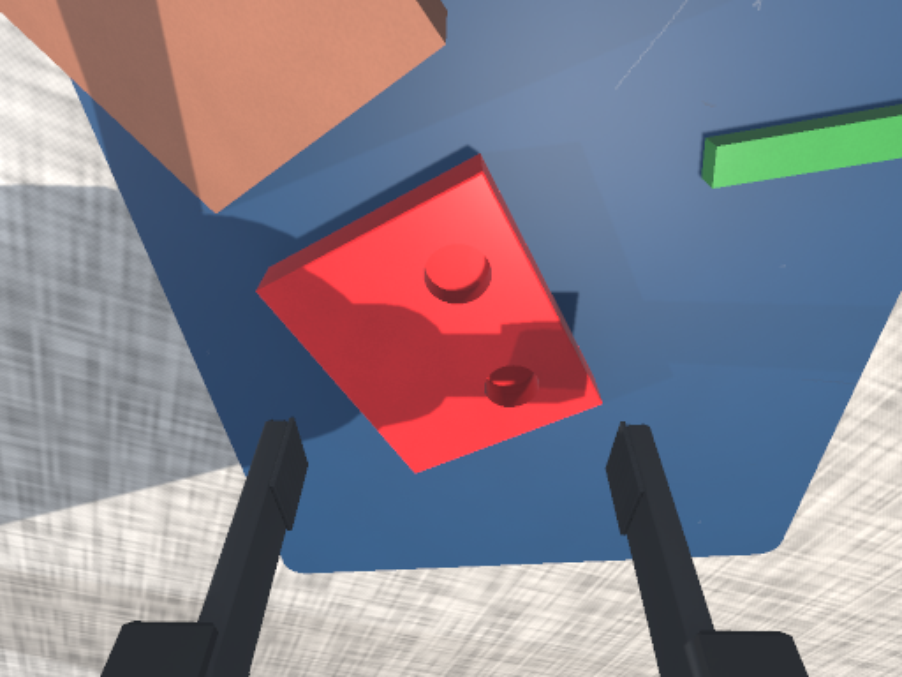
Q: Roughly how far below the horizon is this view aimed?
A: Roughly 54°
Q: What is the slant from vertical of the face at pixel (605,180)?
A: Roughly 90°
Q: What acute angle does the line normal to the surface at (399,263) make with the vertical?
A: Roughly 0°
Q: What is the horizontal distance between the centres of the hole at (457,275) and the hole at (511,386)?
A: Roughly 4.3 cm
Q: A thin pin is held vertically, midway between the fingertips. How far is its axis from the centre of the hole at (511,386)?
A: Roughly 2.0 cm
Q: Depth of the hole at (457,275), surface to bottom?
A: Roughly 0.7 cm
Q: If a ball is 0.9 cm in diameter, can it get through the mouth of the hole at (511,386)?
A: Yes
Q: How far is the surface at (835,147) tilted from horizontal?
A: Roughly 0°
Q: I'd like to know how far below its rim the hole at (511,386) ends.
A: Roughly 1.0 cm
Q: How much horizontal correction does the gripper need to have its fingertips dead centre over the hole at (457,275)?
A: Roughly 2.9 cm
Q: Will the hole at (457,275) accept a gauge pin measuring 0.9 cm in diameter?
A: Yes
